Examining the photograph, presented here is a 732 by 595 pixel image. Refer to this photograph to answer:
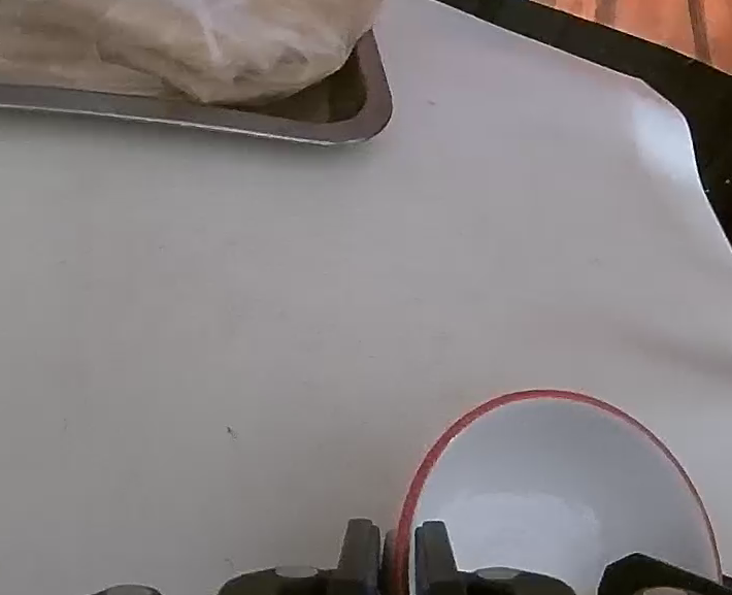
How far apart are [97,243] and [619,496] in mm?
162

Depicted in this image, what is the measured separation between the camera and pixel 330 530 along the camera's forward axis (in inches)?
7.35

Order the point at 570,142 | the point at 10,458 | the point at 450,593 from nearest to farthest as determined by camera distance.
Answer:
the point at 450,593
the point at 10,458
the point at 570,142

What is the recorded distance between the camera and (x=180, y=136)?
26.5 cm

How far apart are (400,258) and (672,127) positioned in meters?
0.236

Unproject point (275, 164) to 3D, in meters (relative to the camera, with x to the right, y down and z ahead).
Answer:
(-0.032, -0.048, 0.271)

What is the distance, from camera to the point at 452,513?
0.541ft

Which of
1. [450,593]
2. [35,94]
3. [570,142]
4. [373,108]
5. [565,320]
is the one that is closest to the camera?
[450,593]

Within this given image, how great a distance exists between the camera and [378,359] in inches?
9.02

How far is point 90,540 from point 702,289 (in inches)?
10.66

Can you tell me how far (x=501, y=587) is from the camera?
0.105 metres

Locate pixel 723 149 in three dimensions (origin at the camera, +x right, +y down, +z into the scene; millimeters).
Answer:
(451, -195, 893)

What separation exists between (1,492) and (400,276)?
144 millimetres

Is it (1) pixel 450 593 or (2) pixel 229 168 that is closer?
(1) pixel 450 593

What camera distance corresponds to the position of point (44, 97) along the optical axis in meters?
0.238

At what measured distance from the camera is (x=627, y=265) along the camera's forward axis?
0.308m

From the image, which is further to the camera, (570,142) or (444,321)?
(570,142)

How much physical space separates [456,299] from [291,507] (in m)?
0.100

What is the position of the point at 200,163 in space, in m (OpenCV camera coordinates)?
(-0.057, -0.047, 0.260)

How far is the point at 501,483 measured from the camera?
0.559 ft

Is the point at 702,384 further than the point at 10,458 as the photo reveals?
Yes

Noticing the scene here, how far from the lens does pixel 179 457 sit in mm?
186

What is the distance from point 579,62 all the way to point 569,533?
33.7 centimetres
